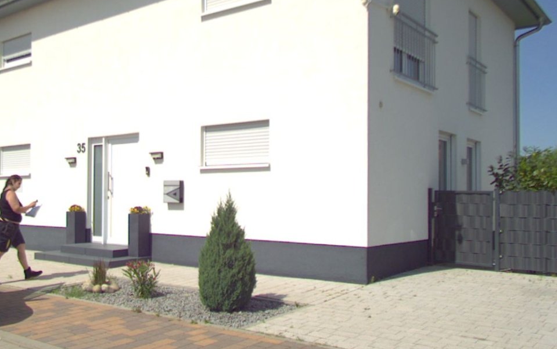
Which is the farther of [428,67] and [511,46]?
[511,46]

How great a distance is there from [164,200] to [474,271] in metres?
5.31

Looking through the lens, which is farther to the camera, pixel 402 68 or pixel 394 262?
pixel 402 68

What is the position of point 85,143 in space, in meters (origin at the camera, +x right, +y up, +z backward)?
(-4.13, 0.64, -11.89)

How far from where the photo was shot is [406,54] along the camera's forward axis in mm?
10010

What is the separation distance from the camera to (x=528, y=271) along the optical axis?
32.4ft

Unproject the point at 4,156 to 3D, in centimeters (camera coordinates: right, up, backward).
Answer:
(-691, 45, -1369)

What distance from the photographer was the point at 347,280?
8.63m

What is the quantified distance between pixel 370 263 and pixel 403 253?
1.10m

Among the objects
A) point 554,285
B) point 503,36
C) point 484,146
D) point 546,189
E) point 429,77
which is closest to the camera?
point 554,285

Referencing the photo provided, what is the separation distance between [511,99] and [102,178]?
10.3 meters

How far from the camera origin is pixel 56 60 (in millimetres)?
12516

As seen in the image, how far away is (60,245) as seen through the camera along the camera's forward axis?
12.2 meters

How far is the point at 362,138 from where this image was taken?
28.3ft

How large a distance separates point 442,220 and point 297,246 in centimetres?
294

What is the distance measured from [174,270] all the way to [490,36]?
904 cm

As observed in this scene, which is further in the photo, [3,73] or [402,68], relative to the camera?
[3,73]

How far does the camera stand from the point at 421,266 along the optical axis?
33.5ft

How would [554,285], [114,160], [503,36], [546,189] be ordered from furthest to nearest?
[503,36] → [114,160] → [546,189] → [554,285]

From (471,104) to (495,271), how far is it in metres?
4.03

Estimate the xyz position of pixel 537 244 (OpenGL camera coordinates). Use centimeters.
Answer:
(387, -104, -981)

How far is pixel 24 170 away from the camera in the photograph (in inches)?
520

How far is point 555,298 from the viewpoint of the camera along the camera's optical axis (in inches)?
307
